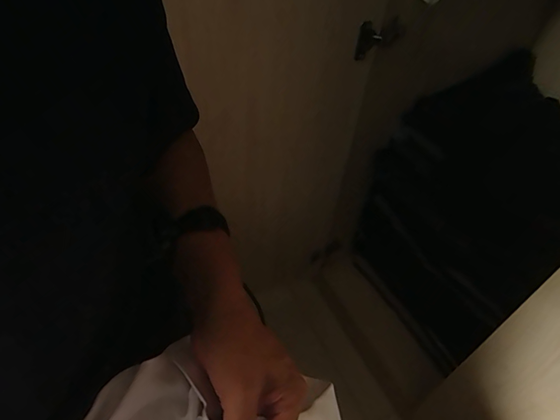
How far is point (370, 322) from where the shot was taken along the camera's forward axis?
37.90 inches

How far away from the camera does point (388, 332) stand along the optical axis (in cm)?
93.1

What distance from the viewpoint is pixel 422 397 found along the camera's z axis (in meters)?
0.85

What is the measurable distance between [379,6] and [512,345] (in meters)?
0.55

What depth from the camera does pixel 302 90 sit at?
0.63 metres

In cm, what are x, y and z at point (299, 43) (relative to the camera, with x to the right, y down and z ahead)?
(3.1, -25.9, 57.5)

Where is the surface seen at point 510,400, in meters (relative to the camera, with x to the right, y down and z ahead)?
(0.350, 0.288, 0.561)

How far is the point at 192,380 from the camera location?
30.3cm

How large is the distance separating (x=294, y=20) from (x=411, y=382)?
31.93 inches

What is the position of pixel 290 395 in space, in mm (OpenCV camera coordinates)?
(8, 142, 283)

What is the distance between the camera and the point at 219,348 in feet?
0.94

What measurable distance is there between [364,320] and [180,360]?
29.36 inches

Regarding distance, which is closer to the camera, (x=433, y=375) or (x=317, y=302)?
(x=433, y=375)

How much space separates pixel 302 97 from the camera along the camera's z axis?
63.3cm

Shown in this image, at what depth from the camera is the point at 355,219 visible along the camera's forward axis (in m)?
0.97

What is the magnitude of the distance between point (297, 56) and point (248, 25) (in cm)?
9.9

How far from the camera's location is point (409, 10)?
601mm

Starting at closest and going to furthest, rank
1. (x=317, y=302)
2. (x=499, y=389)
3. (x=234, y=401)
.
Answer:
(x=234, y=401)
(x=499, y=389)
(x=317, y=302)

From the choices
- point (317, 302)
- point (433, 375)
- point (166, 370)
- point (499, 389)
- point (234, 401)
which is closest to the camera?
point (234, 401)

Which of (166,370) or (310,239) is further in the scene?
(310,239)

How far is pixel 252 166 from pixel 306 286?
503mm

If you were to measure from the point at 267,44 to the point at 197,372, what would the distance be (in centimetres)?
45.1
